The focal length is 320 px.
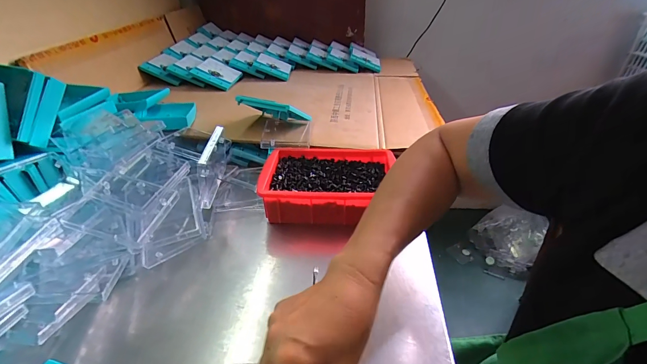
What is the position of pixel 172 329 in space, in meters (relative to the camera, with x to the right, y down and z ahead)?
(-0.161, 0.157, 0.342)

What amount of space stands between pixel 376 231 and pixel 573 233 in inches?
5.61

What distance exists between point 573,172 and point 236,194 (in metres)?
0.45

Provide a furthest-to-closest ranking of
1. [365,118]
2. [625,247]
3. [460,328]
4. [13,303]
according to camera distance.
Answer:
[460,328]
[365,118]
[13,303]
[625,247]

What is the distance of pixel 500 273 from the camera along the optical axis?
1.33 metres

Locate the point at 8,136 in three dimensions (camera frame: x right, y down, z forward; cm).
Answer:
(-42.0, -6.0, 42.9)

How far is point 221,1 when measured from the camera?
1043mm

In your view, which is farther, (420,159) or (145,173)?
(145,173)

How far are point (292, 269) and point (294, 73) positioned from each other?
25.80 inches

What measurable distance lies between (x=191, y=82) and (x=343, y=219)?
0.55 m

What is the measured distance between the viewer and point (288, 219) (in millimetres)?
469

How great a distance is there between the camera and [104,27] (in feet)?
2.94

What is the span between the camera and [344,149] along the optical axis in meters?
0.54

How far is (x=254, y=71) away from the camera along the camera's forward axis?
83.9cm

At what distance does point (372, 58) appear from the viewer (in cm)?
100.8

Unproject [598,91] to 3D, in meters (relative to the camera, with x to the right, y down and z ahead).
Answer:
(0.200, -0.066, 0.233)

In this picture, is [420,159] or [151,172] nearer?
[420,159]

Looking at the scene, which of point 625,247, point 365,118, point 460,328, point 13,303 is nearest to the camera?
point 625,247

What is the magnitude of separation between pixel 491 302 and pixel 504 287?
126 millimetres

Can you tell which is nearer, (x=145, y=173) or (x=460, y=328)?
(x=145, y=173)

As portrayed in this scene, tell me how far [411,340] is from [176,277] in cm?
29.3

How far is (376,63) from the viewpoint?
39.19 inches

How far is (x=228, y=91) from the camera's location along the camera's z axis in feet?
2.50
